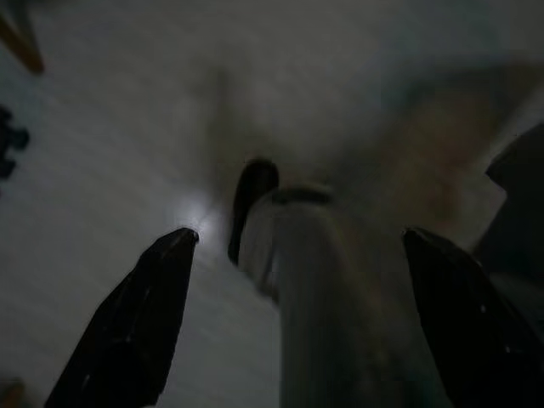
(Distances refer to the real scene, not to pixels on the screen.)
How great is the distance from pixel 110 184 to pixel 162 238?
1.698 feet

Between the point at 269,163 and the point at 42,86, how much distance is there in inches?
14.59

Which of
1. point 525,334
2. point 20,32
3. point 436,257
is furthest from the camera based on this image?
point 20,32

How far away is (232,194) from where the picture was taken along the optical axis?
0.581 m

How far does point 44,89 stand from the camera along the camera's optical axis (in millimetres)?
533

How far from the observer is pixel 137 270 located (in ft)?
0.272

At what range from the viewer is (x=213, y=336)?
60.0 centimetres

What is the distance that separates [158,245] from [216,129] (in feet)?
1.627

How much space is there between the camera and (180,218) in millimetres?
576

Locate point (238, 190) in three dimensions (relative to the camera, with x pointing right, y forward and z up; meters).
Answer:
(-0.060, 0.565, 0.020)

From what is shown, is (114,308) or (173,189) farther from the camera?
(173,189)

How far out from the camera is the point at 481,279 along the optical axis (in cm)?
8.1

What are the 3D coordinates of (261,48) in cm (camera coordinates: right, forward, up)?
(-2.3, 56.5, 25.2)

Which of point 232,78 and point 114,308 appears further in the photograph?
point 232,78

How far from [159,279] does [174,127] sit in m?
0.520

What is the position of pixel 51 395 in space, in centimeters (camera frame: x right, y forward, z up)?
(-4.1, 6.3, -3.5)

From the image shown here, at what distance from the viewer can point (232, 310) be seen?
0.599 m

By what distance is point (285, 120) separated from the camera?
1.895 ft

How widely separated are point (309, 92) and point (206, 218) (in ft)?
0.893

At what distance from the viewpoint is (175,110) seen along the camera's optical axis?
1.838ft

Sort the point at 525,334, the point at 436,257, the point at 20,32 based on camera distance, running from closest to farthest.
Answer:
the point at 525,334
the point at 436,257
the point at 20,32

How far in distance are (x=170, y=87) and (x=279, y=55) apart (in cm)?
18.4

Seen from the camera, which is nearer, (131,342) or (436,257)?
(131,342)
